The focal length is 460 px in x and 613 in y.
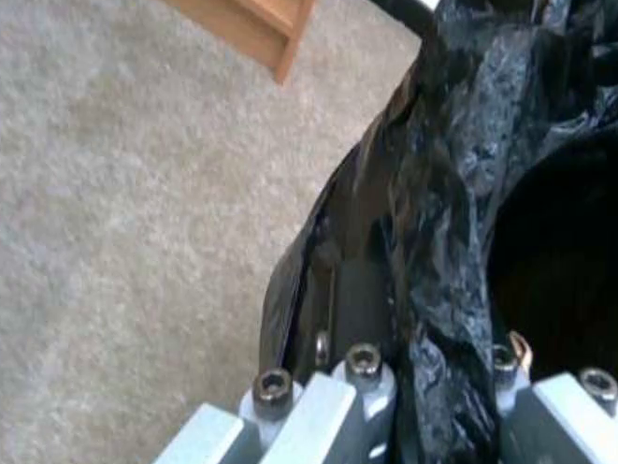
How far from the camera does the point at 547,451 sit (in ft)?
0.249

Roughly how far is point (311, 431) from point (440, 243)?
3.8 cm

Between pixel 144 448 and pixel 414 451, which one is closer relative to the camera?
pixel 414 451

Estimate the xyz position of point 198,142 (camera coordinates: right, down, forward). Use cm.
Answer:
(-12.1, -7.4, 53.0)

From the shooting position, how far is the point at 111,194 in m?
0.454

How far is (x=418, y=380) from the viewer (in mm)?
85

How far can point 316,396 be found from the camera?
85 mm

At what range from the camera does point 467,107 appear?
99mm

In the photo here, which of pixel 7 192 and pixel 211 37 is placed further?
pixel 211 37

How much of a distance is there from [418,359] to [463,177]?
3.0cm

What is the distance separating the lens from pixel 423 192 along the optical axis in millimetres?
98

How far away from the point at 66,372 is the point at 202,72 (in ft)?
1.048

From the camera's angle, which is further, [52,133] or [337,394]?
[52,133]

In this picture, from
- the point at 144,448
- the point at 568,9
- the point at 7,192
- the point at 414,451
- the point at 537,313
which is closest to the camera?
the point at 414,451

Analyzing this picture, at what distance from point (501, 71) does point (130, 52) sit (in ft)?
1.715

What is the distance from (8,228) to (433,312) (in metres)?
0.411

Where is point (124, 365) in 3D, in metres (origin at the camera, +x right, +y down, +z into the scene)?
(-0.148, 0.081, 0.386)

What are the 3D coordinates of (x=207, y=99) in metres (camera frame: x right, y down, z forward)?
(-0.119, -0.118, 0.566)

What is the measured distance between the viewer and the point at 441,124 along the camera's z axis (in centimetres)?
10.1

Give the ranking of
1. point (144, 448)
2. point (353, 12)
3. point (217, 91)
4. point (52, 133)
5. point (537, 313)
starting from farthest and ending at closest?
1. point (353, 12)
2. point (217, 91)
3. point (52, 133)
4. point (144, 448)
5. point (537, 313)

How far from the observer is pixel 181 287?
439mm

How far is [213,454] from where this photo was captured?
0.076 meters

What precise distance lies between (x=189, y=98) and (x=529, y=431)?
52.5 cm
